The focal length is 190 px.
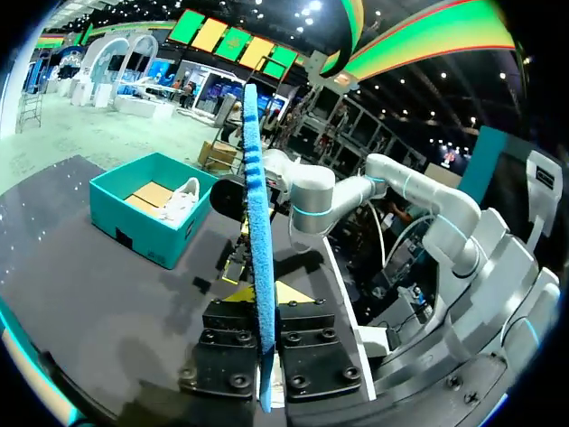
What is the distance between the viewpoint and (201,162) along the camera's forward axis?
289.3 centimetres

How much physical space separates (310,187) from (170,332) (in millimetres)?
443

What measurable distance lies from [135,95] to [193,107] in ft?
7.158

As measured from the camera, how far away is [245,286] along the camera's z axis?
0.511 m

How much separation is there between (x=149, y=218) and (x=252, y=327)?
0.390 metres

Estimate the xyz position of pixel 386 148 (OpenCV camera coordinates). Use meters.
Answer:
(1.353, -0.858, 2.177)

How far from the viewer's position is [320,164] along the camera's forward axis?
7.728ft

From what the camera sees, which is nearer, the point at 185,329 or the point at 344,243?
the point at 185,329

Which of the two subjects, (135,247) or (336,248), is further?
(336,248)

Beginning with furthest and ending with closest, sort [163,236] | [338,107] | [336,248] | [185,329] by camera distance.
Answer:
[336,248]
[338,107]
[163,236]
[185,329]

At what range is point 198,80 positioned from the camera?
188.56 inches

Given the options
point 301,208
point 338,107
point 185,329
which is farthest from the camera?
point 338,107

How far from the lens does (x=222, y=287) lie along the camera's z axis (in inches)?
18.34

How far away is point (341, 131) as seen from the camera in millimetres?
2125

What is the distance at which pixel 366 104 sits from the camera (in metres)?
5.370

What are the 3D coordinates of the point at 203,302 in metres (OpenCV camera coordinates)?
(-0.192, 0.215, 0.393)

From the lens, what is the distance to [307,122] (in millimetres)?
2134

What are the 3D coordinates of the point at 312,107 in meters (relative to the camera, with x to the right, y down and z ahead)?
(0.351, -1.267, 2.033)

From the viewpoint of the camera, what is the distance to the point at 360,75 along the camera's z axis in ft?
13.792

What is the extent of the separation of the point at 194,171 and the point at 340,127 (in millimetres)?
1979

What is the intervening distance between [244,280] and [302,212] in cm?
26.3

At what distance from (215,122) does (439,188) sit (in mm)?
6274

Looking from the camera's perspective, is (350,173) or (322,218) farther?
(350,173)
